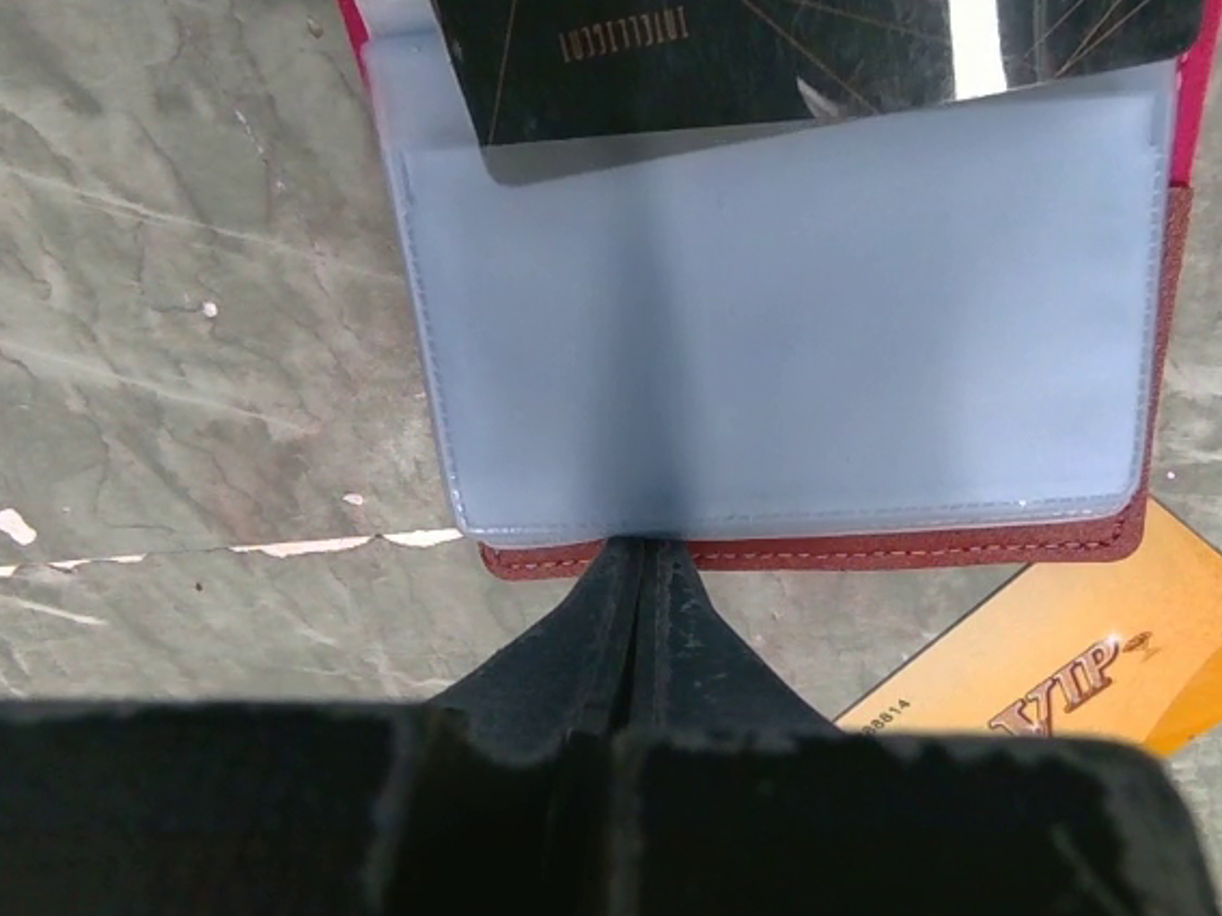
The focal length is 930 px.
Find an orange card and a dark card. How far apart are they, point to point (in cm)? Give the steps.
Orange card: pixel (1126, 649), depth: about 16.1 cm
Dark card: pixel (632, 24), depth: about 10.3 cm
Difference in the image plane: about 11.7 cm
Depth difference = 16.1 - 10.3 = 5.8 cm
Distance = sqrt(difference in the image plane^2 + depth difference^2) = sqrt(11.7^2 + 5.8^2) = 13.1 cm
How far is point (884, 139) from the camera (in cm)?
10.8
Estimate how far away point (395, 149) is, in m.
0.113
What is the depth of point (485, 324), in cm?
12.0
